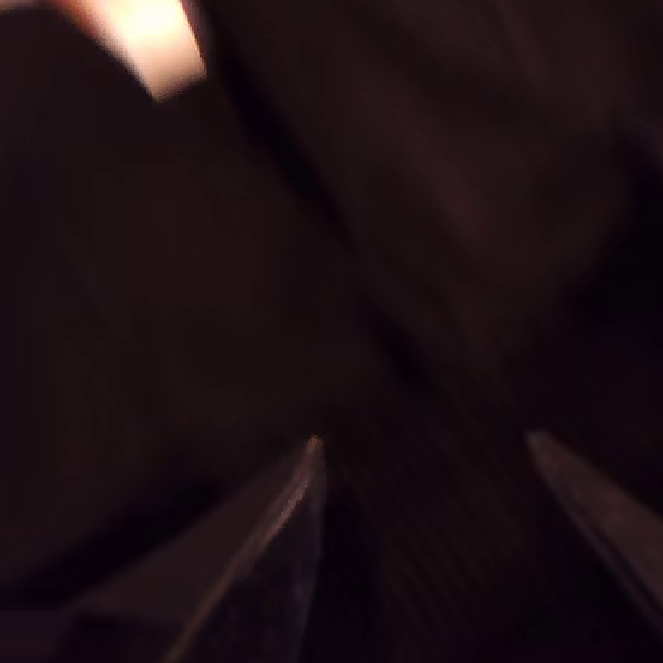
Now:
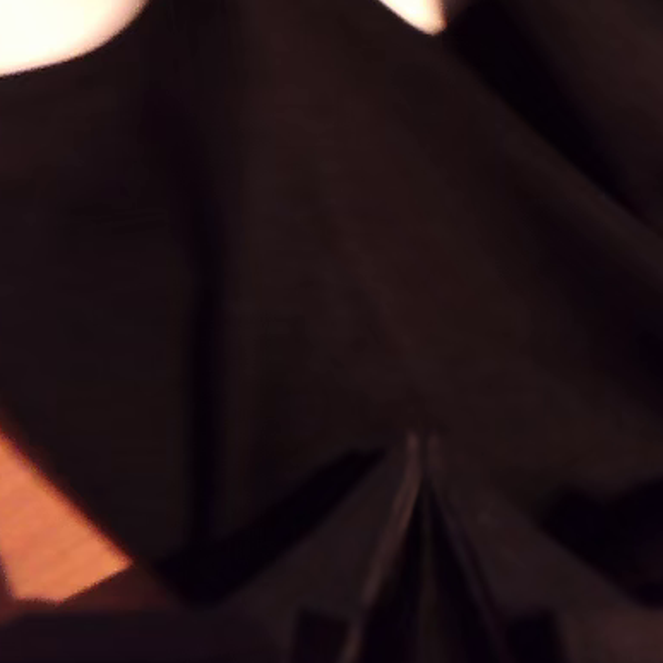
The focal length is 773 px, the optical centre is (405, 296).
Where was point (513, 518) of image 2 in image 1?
on the gripper
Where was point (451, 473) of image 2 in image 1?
on the gripper
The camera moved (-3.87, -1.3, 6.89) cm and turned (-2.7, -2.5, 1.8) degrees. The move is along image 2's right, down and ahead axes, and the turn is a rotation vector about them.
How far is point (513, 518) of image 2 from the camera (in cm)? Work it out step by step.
In image 1: it moves with the camera, so can't triangulate
Estimated depth: about 9.9 cm
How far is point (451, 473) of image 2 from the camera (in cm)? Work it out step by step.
In image 1: it moves with the camera, so can't triangulate
Estimated depth: about 11.3 cm
